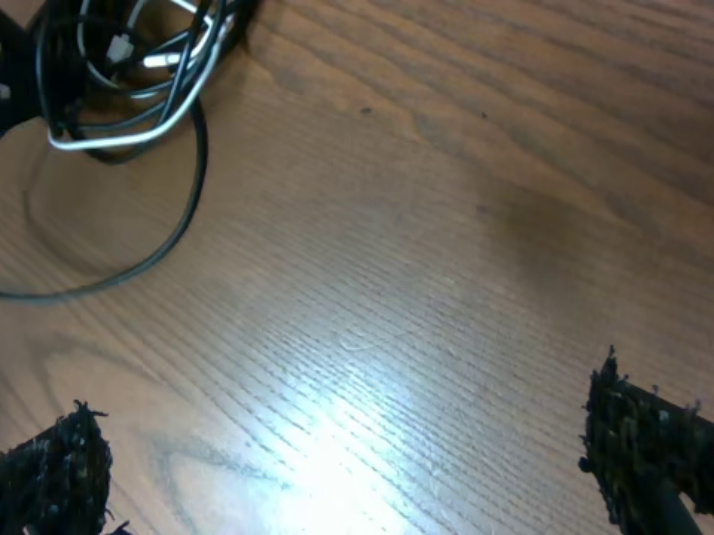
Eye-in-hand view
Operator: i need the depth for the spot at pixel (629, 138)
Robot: ~20.5 centimeters
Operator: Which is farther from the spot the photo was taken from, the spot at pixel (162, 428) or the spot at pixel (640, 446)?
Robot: The spot at pixel (162, 428)
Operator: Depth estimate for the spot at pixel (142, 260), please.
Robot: ~27.9 centimeters
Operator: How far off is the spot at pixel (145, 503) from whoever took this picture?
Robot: ~27.7 centimeters
